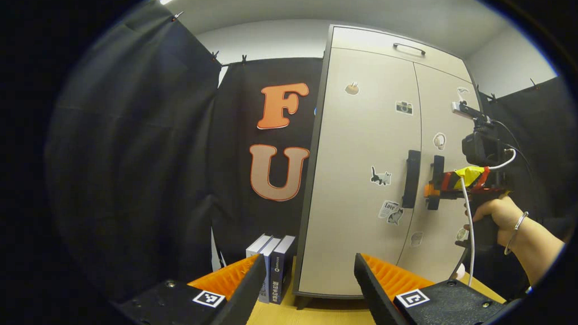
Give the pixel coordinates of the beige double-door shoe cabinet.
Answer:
(366, 133)

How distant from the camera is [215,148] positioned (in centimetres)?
108.7

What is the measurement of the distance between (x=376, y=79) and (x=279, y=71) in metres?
0.83

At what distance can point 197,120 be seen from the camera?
978mm

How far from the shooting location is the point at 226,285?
0.09 m

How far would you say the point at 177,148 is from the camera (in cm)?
82.7

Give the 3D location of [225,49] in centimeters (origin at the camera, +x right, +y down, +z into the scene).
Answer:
(-62.4, -117.0, 127.6)

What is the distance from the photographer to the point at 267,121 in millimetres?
1039

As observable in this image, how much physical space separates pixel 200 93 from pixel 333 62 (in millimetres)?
891

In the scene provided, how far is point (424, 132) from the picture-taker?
14.73 inches

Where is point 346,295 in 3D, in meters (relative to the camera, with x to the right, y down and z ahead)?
(0.158, 0.457, 0.382)

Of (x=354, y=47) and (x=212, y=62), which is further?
(x=212, y=62)

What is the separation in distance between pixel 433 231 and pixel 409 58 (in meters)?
0.63

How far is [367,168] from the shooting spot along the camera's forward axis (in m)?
0.40

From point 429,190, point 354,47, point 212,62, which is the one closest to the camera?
point 429,190

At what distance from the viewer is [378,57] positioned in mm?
424

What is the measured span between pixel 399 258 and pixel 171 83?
1.26 meters

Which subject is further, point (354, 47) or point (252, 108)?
point (252, 108)
